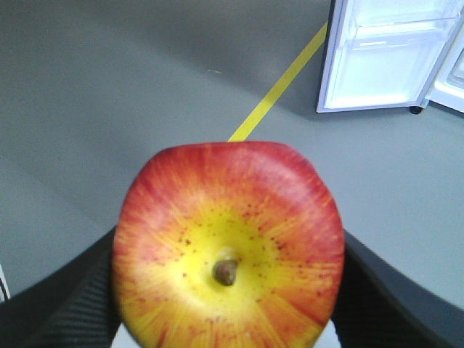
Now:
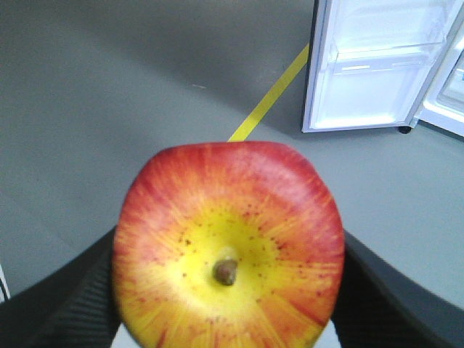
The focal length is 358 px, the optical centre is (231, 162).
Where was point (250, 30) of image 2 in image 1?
[262, 18]
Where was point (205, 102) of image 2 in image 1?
[220, 86]
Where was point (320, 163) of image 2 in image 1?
[334, 142]
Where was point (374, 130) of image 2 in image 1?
[386, 111]
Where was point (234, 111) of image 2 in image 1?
[247, 96]
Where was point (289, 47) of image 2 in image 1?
[300, 34]
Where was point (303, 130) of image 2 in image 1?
[318, 110]
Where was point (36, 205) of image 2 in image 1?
[59, 184]
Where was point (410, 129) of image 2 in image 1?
[421, 110]
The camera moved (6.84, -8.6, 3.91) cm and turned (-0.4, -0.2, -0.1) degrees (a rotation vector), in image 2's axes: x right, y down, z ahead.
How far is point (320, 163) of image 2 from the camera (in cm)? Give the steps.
Same point in image 1: (334, 142)
Lens distortion: small
Without the rotation = (334, 142) rotated by (0.4, 0.2, 0.1) degrees = (335, 140)
Disparity in y = 140 - 163 = -23 px
Pixels from centre = 140 - 162 = -22 px
Depth = (focal length × move down - pixels from centre × move ahead) / disparity = (358 × (-8.6) - (-22) × 3.91) / (-23) = (-3078.8 - (-86.02)) / (-23) = -2992.78 / (-23) = 130.1 cm
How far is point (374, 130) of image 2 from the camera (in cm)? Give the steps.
Same point in image 1: (386, 111)
Lens distortion: small
Without the rotation = (386, 111) rotated by (0.4, 0.2, 0.1) degrees = (388, 109)
Disparity in y = 109 - 130 = -21 px
Pixels from centre = 109 - 162 = -53 px
Depth = (focal length × move down - pixels from centre × move ahead) / disparity = (358 × (-8.6) - (-53) × 3.91) / (-21) = (-3078.8 - (-207.23)) / (-21) = -2871.57 / (-21) = 136.7 cm
